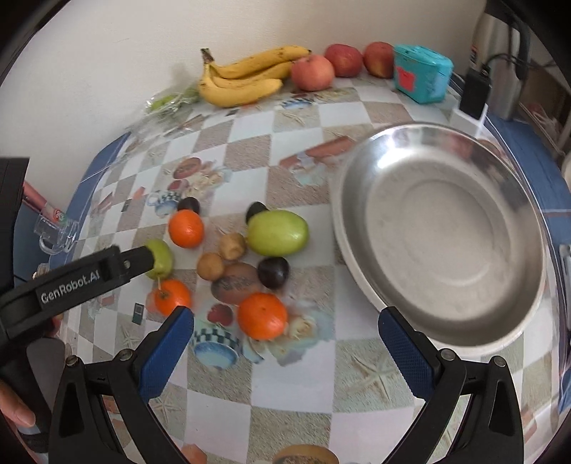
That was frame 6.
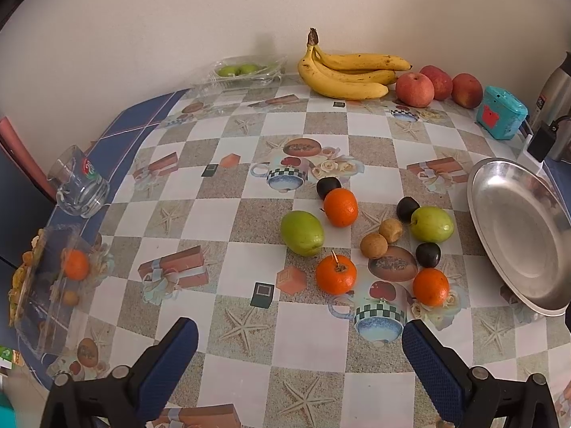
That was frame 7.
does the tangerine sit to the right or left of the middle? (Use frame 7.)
right
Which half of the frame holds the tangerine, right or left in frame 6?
left
